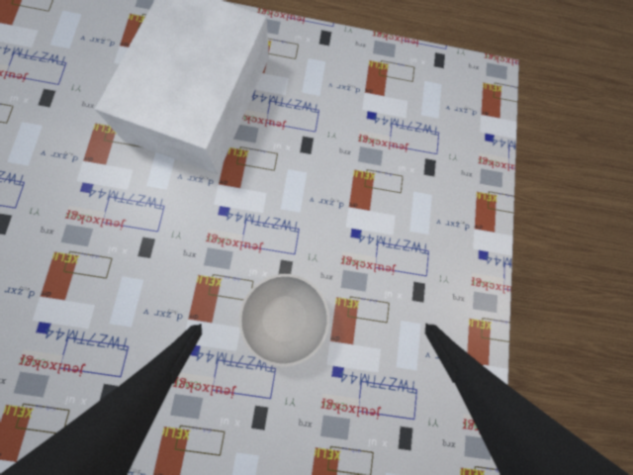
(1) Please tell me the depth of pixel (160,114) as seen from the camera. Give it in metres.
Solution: 0.41 m.
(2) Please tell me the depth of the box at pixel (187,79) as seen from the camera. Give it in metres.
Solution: 0.42 m.
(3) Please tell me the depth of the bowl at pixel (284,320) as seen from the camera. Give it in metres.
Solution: 0.44 m.
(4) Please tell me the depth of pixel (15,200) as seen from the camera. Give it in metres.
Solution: 0.45 m.
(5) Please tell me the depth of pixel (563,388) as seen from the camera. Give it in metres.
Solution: 1.32 m.
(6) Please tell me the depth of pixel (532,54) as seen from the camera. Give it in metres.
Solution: 1.62 m.
